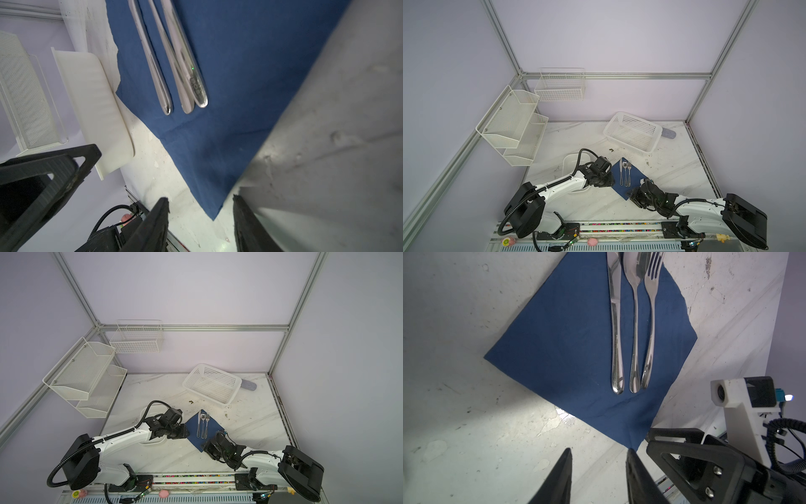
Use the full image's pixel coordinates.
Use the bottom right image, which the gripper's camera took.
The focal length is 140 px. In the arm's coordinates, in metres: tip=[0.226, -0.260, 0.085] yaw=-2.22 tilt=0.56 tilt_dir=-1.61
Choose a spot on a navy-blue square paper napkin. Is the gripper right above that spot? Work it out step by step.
Navy-blue square paper napkin: at (566, 339)
Spot straight below the gripper: (570, 416)
Error right in the image ≈ -0.004 m
Error up in the image ≈ 0.076 m
Image right, in the arm's axes = (cos(yaw), sin(yaw)) = (cos(-2.22), sin(-2.22)) = (-0.605, -0.797)
Image up, in the arm's axes = (-sin(yaw), cos(yaw)) = (0.797, -0.605)
Move = error right × image right + error up × image up = -0.004 × (-0.605, -0.797) + 0.076 × (0.797, -0.605) = (0.063, -0.043) m
New position = tip + move = (0.226, -0.260) + (0.063, -0.043) = (0.289, -0.303) m
Distance to move = √(0.063² + (-0.043)²) = 0.076 m
Lined up (within 0.02 m)? 0.076 ≥ 0.02, so no
